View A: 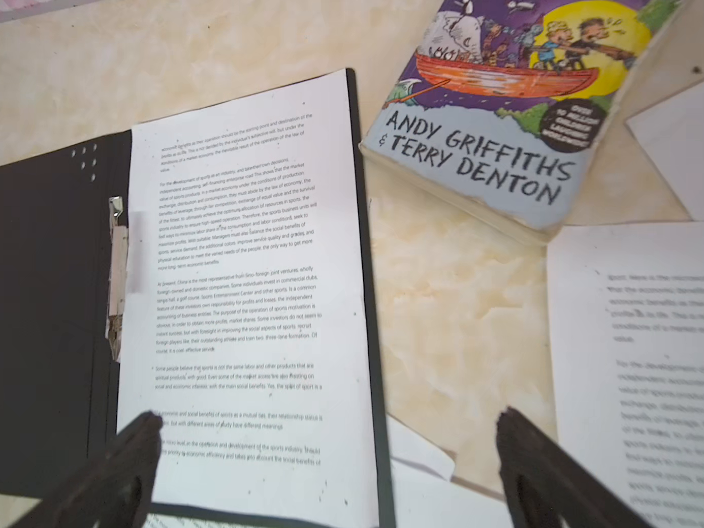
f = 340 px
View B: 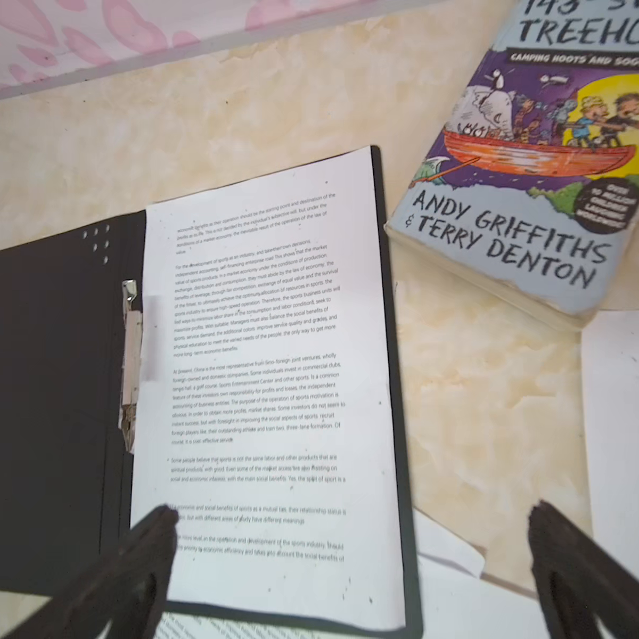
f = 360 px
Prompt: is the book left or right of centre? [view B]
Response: right

